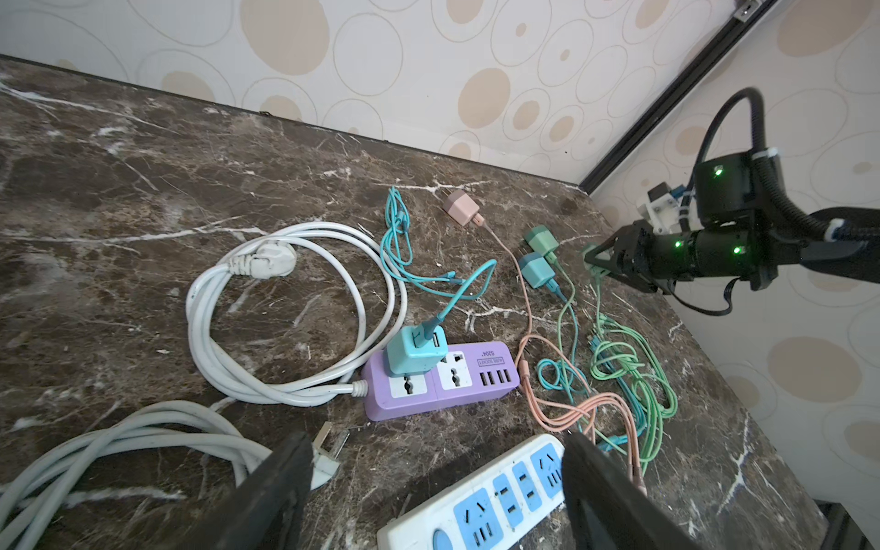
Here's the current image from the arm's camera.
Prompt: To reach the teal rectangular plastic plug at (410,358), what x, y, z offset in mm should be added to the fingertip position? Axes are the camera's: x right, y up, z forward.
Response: [-18, -9, 144]

